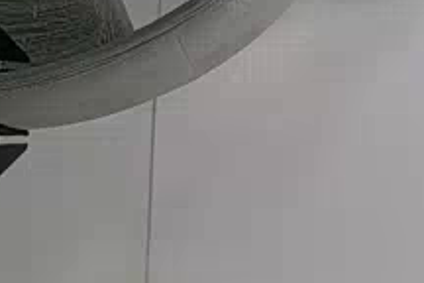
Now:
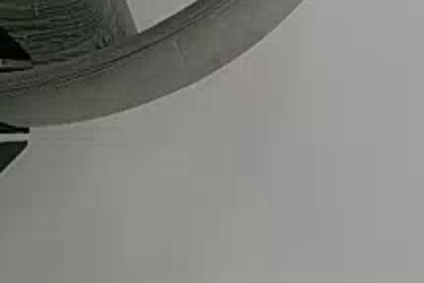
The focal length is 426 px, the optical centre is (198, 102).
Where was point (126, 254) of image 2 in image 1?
[388, 275]
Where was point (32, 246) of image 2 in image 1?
[303, 249]
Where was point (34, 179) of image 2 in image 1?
[312, 193]
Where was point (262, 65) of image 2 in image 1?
out of view
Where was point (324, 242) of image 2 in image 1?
out of view
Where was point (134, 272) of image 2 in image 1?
out of view
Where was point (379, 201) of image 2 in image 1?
out of view
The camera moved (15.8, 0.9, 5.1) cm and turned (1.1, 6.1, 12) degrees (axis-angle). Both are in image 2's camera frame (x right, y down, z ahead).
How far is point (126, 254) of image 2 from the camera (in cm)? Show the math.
Match in image 1: (388, 275)
Lens distortion: small
Without the rotation = (388, 275) rotated by (-1.1, -6.1, -12) degrees = (368, 239)
Disparity in x = 368 - 126 = 242 px
Pixels from centre = 368 - 198 = 170 px
Depth = (focal length * move right - pixels from centre * move ahead) / disparity = (426 * 15.8 - 170 * 5.1) / 242 = (6730.8 - 867) / 242 = 5863.8 / 242 = 24.2 cm
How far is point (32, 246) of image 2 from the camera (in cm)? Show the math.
Match in image 1: (303, 249)
Lens distortion: small
Without the rotation = (303, 249) rotated by (-1.1, -6.1, -12) degrees = (285, 235)
Disparity in x = 285 - 32 = 253 px
Pixels from centre = 285 - 198 = 87 px
Depth = (focal length * move right - pixels from centre * move ahead) / disparity = (426 * 15.8 - 87 * 5.1) / 253 = (6730.8 - 443.7) / 253 = 6287.1 / 253 = 24.9 cm
